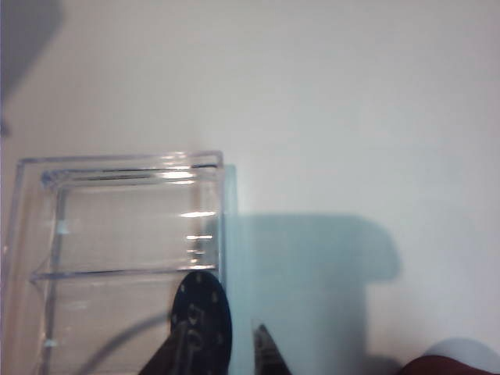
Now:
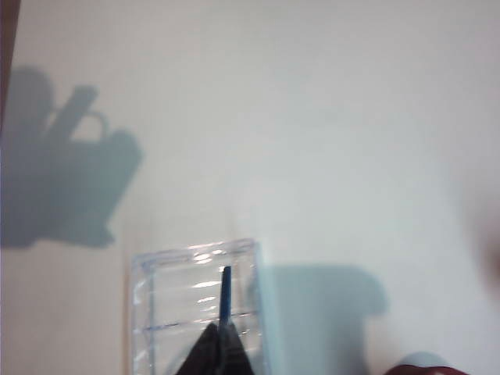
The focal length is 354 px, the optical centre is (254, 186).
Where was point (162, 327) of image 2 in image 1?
[70, 276]
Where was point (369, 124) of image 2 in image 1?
[413, 8]
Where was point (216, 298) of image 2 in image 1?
[157, 239]
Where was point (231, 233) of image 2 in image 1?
[190, 148]
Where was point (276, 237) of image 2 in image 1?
[258, 158]
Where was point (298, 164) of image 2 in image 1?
[302, 55]
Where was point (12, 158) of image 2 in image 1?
out of view
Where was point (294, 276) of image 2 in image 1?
[279, 219]
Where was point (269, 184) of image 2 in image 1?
[256, 81]
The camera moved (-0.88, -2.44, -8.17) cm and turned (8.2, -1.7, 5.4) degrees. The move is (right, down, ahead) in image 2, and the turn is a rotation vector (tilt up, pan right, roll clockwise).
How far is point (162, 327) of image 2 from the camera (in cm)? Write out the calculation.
Match in image 1: (70, 276)
Lens distortion: small
Corrected for the turn = (70, 276) rotated by (-8.2, 1.7, -5.4) degrees = (86, 348)
Parallax in x = 86 - 162 = -76 px
Pixels from centre = 86 - 254 = -168 px
Depth = (focal length × move right - pixels from centre × move ahead) / parallax = (354 × (-0.88) - (-168) × (-8.17)) / (-76) = (-311.52 - 1372.56) / (-76) = -1684.08 / (-76) = 22.2 cm
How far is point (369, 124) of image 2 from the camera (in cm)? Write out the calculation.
Match in image 1: (413, 8)
Lens distortion: small
Corrected for the turn = (413, 8) rotated by (-8.2, 1.7, -5.4) degrees = (401, 52)
Parallax in y = 52 - 124 = -72 px
Pixels from centre = 52 - 186 = -134 px
Depth = (focal length × move down - pixels from centre × move ahead) / parallax = (354 × (-2.44) - (-134) × (-8.17)) / (-72) = (-863.76 - 1094.78) / (-72) = -1958.54 / (-72) = 27.2 cm
